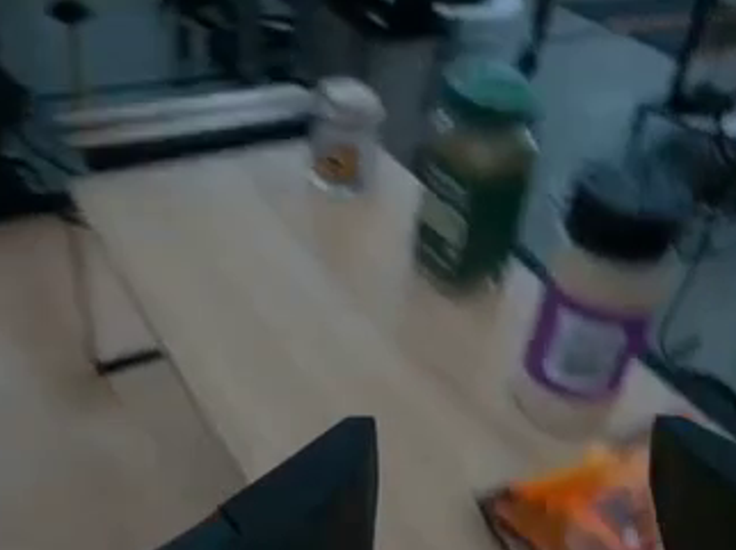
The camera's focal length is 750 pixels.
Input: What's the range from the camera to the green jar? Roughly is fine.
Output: Around 0.35 m.
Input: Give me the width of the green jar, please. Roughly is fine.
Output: Around 0.06 m.
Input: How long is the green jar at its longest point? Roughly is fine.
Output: Around 0.11 m.
